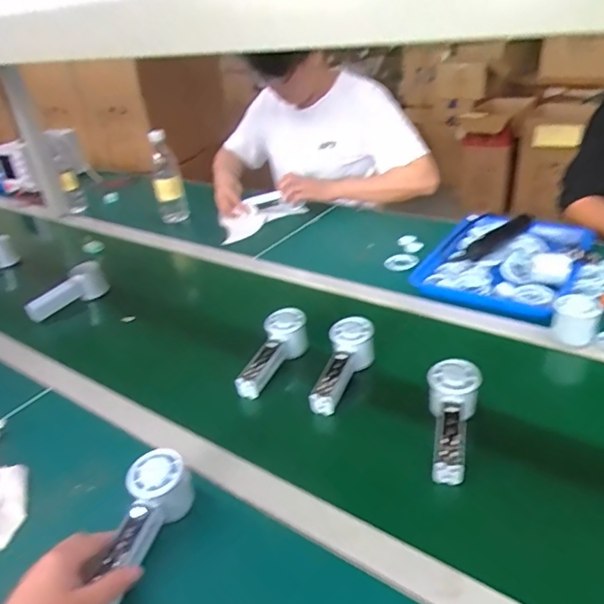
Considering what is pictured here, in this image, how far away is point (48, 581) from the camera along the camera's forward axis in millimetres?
417

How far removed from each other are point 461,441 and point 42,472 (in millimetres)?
498

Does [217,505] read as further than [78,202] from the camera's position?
No

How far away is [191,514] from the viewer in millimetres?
542

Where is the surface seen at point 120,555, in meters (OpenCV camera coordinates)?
(-0.172, 0.240, 0.483)

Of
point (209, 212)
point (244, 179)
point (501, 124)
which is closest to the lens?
point (209, 212)

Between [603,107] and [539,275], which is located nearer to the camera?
[539,275]

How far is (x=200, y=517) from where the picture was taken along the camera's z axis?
0.537 meters

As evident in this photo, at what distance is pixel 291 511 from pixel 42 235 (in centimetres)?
129.0

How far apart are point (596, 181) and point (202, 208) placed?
935 millimetres

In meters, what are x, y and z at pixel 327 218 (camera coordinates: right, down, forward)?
(0.062, -0.204, 1.250)

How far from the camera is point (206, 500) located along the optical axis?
0.550 metres

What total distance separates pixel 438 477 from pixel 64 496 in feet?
1.399

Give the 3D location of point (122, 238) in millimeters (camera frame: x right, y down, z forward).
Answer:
(-431, -153, 1227)

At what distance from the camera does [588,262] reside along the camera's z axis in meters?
0.897

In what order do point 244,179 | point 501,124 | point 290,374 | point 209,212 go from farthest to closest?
point 501,124
point 244,179
point 209,212
point 290,374

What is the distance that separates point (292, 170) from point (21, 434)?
3.098 feet

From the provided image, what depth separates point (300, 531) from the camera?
1.737 ft

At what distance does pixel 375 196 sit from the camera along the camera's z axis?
1.318 m

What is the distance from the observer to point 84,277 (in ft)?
3.276

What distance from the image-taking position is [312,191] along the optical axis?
1.303 metres

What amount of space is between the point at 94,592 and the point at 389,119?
1153mm

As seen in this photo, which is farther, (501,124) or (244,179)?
(501,124)
